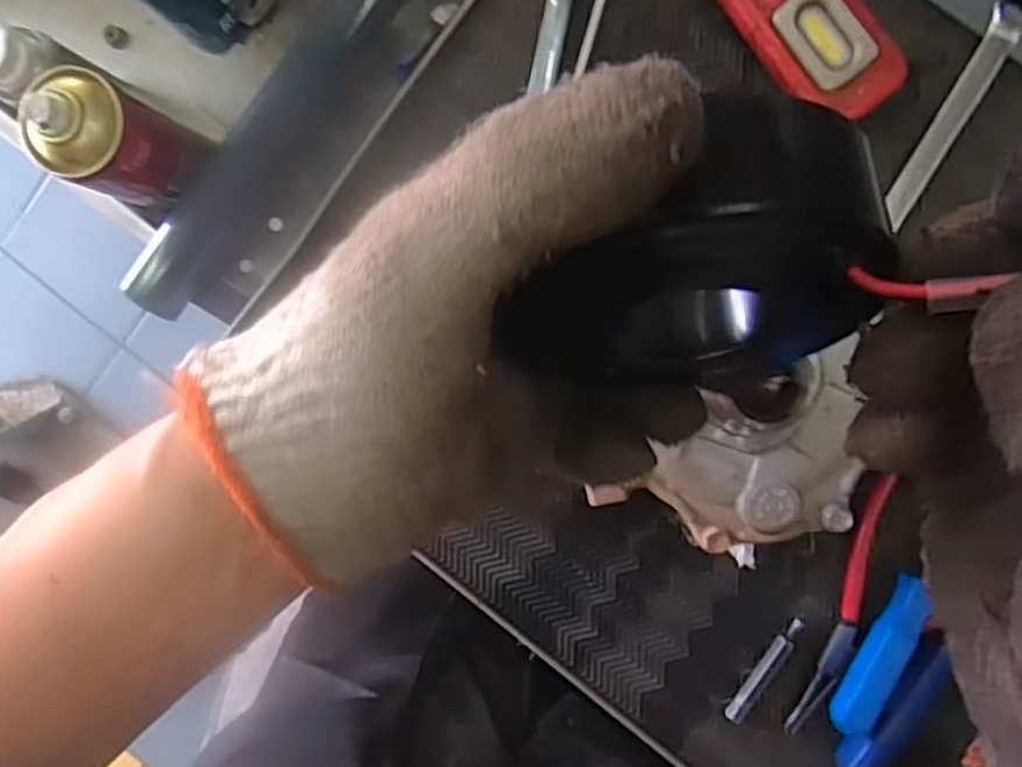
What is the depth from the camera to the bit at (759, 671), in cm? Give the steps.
Edge pixels: (803, 619), (729, 721)
Physical size across the view ~ 7.8 cm
Apparent size = sqrt((803 - 729)**2 + (721 - 619)**2) = 126 px
Focal length ~ 750 px
Depth = focal length * physical size / apparent size = 750 * 7.8 / 126 = 46.4 cm
